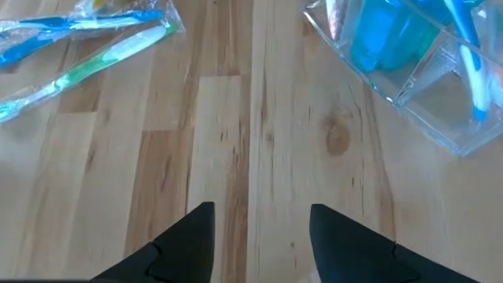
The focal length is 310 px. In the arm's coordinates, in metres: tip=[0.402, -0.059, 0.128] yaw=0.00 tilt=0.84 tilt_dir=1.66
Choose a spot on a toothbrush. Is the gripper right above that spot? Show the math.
Toothbrush: at (110, 55)
Spot straight below the gripper: (266, 273)
Offset right in the picture ≈ -0.130 m
Offset up in the picture ≈ 0.186 m
Picture right, in the arm's axes = (cos(yaw), sin(yaw)) = (cos(0.00), sin(0.00)) = (1.000, 0.000)
Picture up, in the arm's axes = (-sin(yaw), cos(yaw)) = (0.000, 1.000)
Move = offset right × picture right + offset up × picture up = -0.130 × (1.000, 0.000) + 0.186 × (0.000, 1.000) = (-0.130, 0.186) m
Goal = tip + move = (0.402, -0.059) + (-0.130, 0.186) = (0.272, 0.127) m
Length of the move = √((-0.130)² + 0.186²) = 0.227 m
Lined up (within 0.02 m)? 0.227 ≥ 0.02, so no
